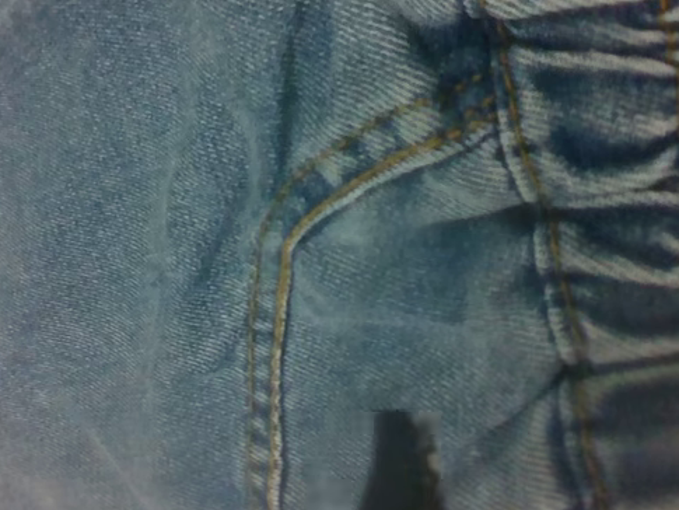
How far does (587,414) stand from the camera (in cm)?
13.3

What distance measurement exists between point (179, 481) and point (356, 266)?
0.077 m

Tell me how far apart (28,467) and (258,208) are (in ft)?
0.383

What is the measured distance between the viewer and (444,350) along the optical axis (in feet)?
0.479

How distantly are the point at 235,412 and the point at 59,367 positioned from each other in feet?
0.196

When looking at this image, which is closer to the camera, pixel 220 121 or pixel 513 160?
pixel 513 160

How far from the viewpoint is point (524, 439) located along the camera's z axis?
0.139 metres

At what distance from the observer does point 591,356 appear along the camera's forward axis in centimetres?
12.9

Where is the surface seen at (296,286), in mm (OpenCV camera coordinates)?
(-8, 6, 163)

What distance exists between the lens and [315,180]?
0.150 m

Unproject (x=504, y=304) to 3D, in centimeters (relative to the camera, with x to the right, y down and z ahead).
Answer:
(2.6, 0.8, 13.5)

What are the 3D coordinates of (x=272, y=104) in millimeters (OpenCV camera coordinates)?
(-12, -27, 152)

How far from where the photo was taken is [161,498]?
0.200 metres

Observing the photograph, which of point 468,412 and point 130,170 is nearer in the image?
point 468,412

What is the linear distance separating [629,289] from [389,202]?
40 mm

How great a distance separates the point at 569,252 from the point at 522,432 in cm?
3.2

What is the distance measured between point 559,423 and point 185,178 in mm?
88

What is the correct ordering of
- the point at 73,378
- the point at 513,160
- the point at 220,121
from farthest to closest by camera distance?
1. the point at 73,378
2. the point at 220,121
3. the point at 513,160

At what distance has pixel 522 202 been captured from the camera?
12.8cm

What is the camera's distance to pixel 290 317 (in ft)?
0.549

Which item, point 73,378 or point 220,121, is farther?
point 73,378

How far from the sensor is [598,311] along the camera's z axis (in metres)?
0.127

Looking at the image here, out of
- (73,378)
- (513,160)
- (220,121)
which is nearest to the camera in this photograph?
(513,160)
